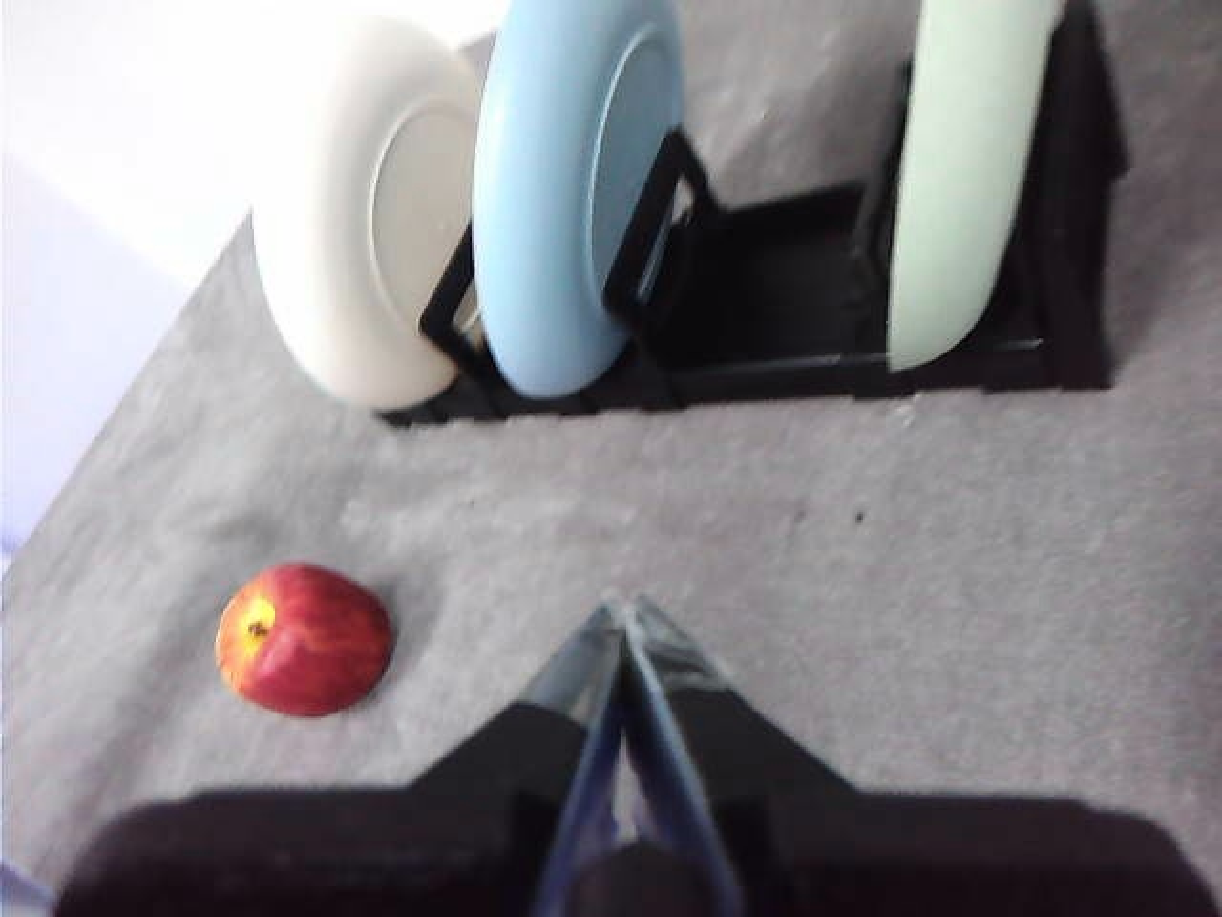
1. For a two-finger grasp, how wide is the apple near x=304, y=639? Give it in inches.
3 in
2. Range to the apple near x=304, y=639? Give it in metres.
0.39 m
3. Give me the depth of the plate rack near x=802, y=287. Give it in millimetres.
407 mm
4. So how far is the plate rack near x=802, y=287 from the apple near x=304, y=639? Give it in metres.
0.28 m
